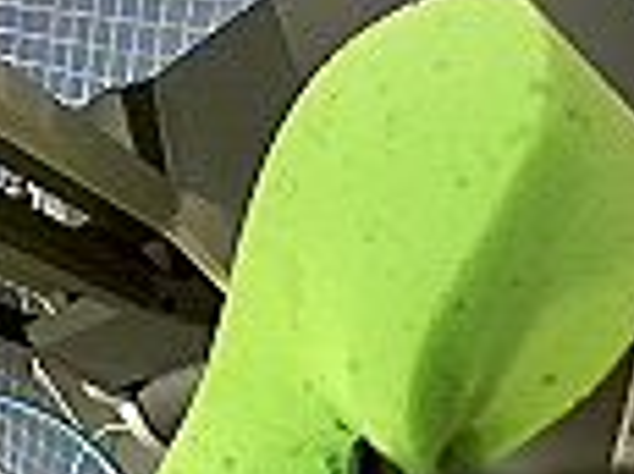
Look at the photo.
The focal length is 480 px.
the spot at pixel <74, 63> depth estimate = 893 mm.
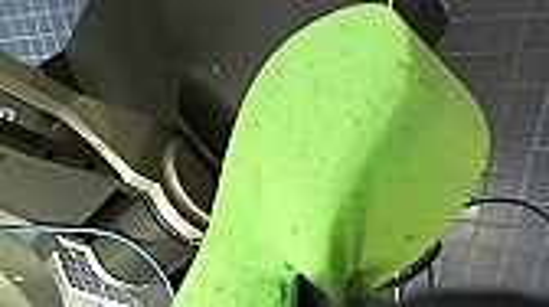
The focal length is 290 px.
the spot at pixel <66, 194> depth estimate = 257 mm.
